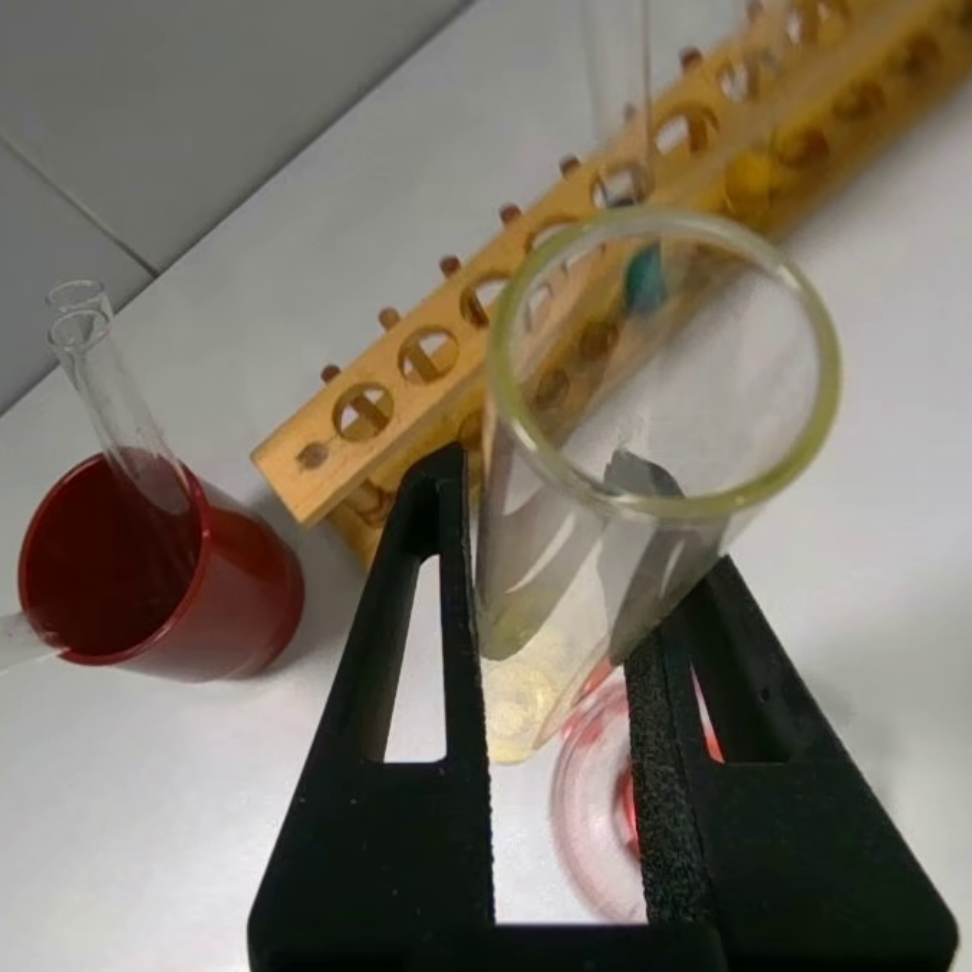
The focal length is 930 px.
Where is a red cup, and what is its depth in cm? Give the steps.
Location: (119, 593)
Opposite edges: (21, 547), (303, 595)
Size in pixels = √((303 - 21)² + (595 - 547)²) = 286 px
Real size ≈ 11.1 cm
Distance = focal length · real size / size in pixels = 930 · 11.1 / 286 = 36.1 cm
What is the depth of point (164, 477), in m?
0.334
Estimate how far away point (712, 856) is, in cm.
7.3
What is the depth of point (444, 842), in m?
0.076
